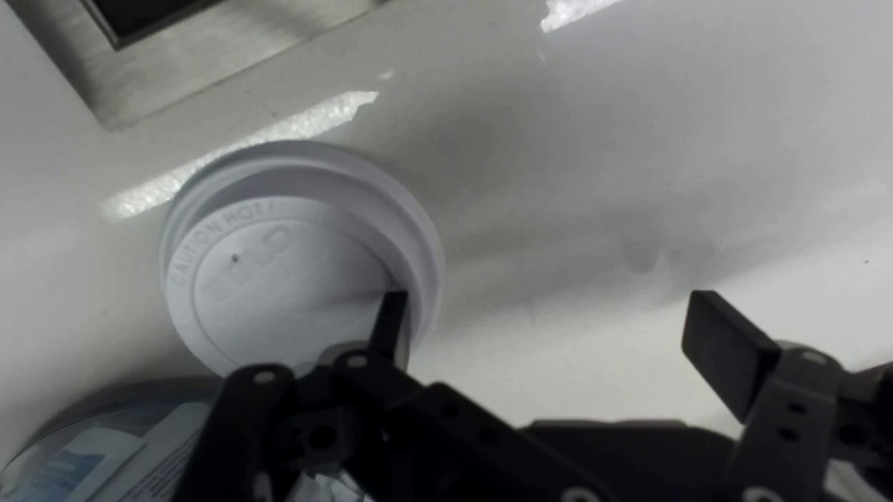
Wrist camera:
1. Teleop here, how wide is the white lid so I can set the jaws? (Unit: meters)
0.083 meters wide.
